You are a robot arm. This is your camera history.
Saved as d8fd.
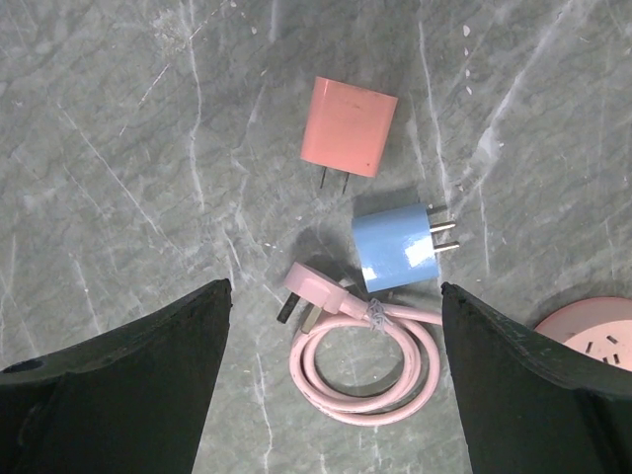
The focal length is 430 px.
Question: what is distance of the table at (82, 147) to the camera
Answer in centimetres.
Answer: 26 cm.

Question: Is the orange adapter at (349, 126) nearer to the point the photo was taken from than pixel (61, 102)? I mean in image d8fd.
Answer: Yes.

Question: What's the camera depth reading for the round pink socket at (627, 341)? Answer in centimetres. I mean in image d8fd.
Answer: 23 cm.

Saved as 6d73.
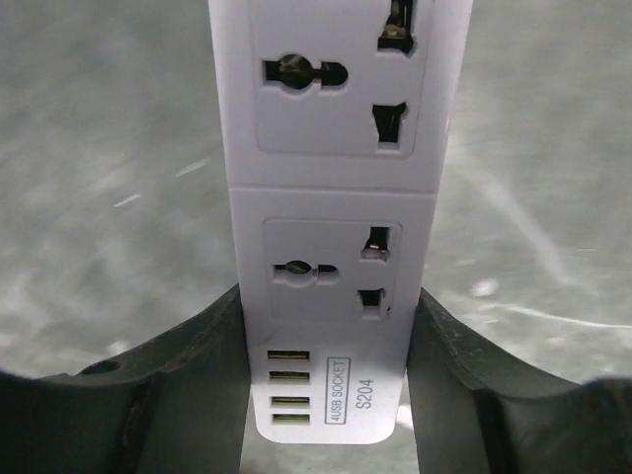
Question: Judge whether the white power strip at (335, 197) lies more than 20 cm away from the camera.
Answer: No.

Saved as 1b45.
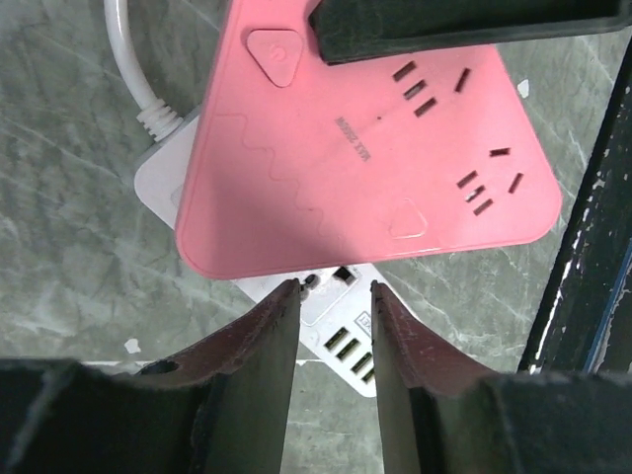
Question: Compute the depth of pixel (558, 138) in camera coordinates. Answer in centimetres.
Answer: 25 cm.

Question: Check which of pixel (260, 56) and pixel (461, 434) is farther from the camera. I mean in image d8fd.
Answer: Pixel (461, 434).

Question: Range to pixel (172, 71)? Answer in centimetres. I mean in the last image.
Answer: 18 cm.

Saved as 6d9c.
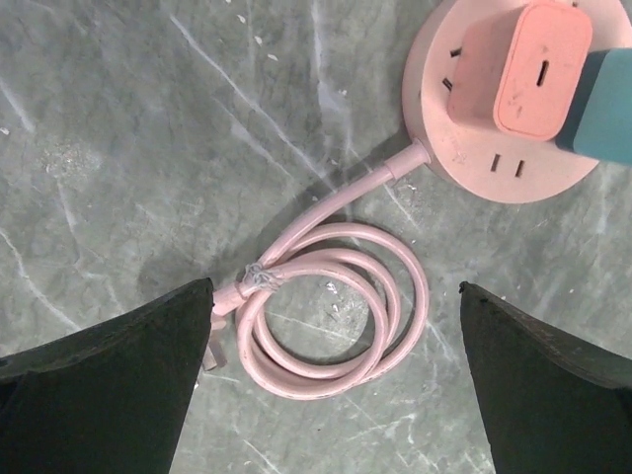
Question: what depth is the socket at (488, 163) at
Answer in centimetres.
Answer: 18 cm.

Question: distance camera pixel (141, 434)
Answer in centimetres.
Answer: 10 cm.

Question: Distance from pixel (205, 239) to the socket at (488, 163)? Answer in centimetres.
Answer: 14 cm.

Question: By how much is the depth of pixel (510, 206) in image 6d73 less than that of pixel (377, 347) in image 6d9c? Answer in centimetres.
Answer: 10 cm.

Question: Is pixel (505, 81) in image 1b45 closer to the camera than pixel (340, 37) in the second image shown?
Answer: No.

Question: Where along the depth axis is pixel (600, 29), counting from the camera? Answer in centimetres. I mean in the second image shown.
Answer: 11 cm.

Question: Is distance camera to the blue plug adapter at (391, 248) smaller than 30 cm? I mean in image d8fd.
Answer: Yes.

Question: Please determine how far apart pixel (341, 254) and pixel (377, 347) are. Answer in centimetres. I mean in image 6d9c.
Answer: 6 cm.

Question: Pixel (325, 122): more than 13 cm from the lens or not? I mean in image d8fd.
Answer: Yes.

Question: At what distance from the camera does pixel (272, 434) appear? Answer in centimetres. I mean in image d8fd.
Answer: 32 cm.

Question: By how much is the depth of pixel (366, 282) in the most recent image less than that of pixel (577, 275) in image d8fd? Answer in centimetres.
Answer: 3 cm.

